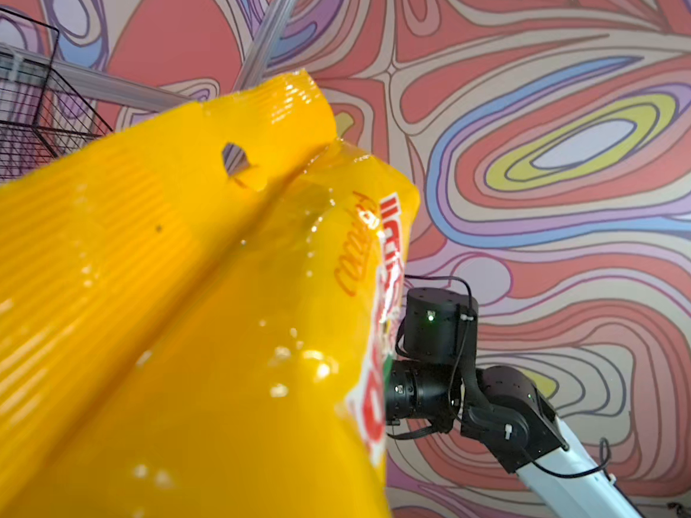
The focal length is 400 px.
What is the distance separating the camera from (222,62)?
75.5 centimetres

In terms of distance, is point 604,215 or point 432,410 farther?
point 604,215

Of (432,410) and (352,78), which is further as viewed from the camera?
(352,78)

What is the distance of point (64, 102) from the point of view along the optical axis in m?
0.53

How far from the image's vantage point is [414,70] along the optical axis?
2.313 ft

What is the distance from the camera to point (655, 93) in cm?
60.5

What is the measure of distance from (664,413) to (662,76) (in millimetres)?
440

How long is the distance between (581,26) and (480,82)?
138mm

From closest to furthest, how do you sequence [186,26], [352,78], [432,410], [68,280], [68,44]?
[68,280] → [432,410] → [68,44] → [186,26] → [352,78]

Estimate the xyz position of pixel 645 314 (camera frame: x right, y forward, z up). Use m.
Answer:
(0.418, 0.650, -0.072)

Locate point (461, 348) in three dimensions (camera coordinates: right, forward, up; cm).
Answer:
(10.8, 41.6, -8.1)

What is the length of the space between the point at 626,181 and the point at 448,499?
1.945ft

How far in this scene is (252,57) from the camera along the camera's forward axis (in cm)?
80.7

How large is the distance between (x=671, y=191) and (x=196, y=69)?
2.515 ft

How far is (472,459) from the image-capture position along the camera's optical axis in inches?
30.58

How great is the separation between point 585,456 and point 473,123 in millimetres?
465

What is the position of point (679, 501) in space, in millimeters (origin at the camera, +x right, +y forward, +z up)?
(471, 673, -327)

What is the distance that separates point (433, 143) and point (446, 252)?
177 mm

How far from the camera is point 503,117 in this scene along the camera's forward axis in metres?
0.67

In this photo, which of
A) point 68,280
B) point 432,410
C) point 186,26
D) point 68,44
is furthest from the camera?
point 186,26

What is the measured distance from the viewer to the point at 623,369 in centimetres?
67.0

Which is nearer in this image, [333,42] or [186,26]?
[186,26]

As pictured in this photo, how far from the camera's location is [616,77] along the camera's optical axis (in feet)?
2.02
